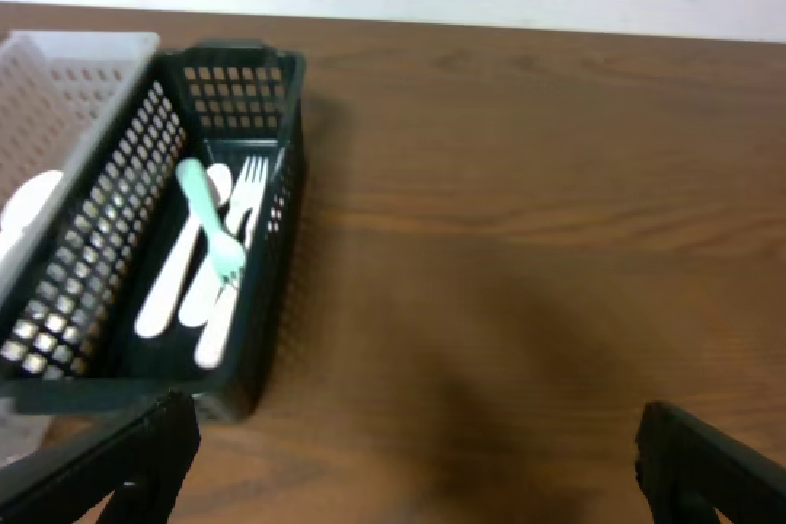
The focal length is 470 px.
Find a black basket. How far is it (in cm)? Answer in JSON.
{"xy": [60, 357], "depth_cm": 27.2}
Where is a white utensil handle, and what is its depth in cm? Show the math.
Pixel: (157, 310)
Edges: (144, 337), (198, 227)
Size in pixels = √((198 − 144)² + (337 − 227)²) = 123 px
True size ≈ 9.1 cm
Depth = focal length × true size ÷ size in pixels = 470 × 9.1 ÷ 123 = 34.8 cm
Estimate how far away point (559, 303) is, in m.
0.345
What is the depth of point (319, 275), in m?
0.355
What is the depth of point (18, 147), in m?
0.379
